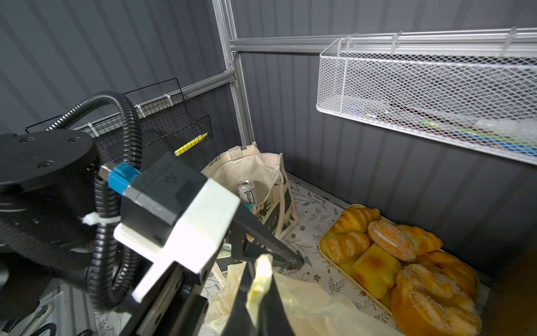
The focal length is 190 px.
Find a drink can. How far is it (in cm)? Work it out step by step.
Location: (247, 187)
Edge pixels: (245, 181), (249, 203)
Size in pixels = √((249 − 245)² + (203 − 181)²) = 22 px
Real size ≈ 6.7 cm
Distance from the camera = focal length × real size / size in pixels = 190 × 6.7 / 22 = 57.9 cm
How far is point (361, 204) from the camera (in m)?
0.640
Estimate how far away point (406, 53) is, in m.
0.347
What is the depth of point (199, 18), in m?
0.604
